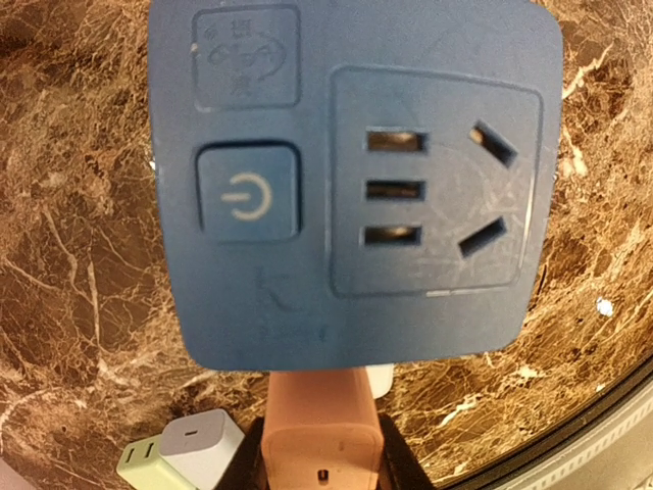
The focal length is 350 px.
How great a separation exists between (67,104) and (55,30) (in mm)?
35

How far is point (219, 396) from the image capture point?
16.3 centimetres

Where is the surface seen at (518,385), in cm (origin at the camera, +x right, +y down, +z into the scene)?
(12.4, 8.6, 18.0)

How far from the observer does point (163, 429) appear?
0.562 ft

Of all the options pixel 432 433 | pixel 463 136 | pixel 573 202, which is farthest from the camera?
pixel 432 433

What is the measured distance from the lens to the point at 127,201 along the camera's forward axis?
12.6 centimetres

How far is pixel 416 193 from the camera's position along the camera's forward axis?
0.046 meters

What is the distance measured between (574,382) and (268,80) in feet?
0.873

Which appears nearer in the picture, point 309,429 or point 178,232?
point 178,232

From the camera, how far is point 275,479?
0.239 ft

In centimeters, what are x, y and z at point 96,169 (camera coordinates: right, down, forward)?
(-9.0, -3.1, 12.0)

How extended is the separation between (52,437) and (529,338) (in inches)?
12.61

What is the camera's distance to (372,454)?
2.76 inches

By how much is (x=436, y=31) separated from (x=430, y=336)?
4.5 centimetres

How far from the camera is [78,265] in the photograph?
0.438 feet

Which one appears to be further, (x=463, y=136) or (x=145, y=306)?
(x=145, y=306)

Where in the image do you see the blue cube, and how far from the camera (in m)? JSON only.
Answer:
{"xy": [352, 184], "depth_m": 0.044}

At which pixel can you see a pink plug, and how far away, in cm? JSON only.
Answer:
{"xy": [320, 429], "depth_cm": 6.8}

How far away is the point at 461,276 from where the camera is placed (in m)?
0.050
